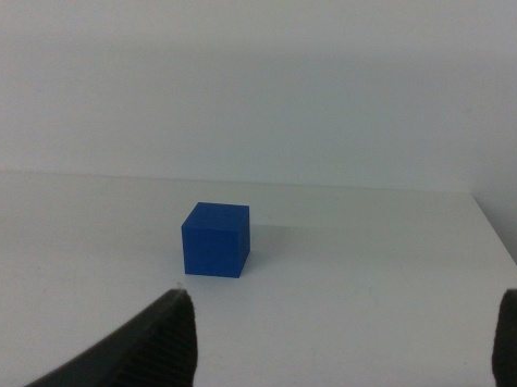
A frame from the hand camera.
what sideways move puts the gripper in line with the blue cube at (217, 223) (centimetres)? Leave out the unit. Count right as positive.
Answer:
-10
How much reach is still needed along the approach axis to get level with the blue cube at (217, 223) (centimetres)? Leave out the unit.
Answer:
31
